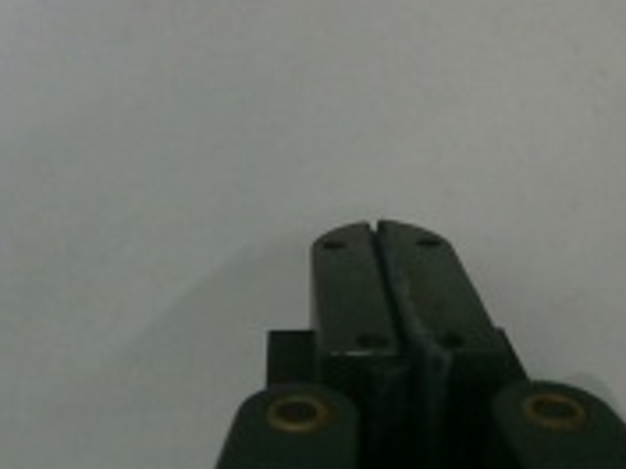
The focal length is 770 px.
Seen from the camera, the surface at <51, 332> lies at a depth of 11.9 cm.
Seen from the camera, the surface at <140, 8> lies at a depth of 13.5 cm.
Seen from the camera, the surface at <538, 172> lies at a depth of 12.2 cm.
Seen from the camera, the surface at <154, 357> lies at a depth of 11.7 cm.
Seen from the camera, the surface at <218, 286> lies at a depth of 12.0 cm.
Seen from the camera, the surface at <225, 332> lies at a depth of 11.8 cm.
